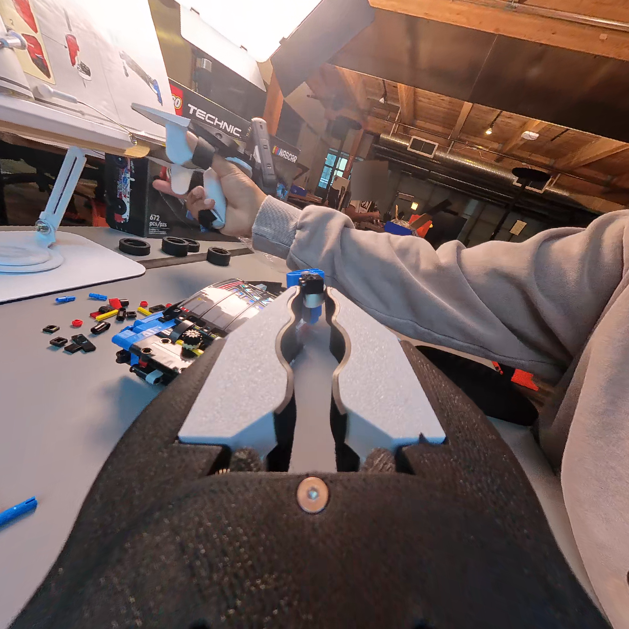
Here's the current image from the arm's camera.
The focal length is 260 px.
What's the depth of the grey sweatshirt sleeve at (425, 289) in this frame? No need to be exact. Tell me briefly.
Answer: That's 352mm.
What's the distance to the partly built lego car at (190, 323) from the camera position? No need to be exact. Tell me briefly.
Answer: The depth is 219mm.
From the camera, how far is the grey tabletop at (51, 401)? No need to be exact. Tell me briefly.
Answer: Close to 182mm.
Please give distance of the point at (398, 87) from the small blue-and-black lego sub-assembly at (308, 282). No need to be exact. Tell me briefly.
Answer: Straight line: 6427mm.
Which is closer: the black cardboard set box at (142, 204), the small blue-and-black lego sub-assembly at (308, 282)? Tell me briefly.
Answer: Should be the small blue-and-black lego sub-assembly.
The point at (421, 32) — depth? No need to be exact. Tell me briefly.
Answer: The camera is 3043mm from the point at (421, 32).
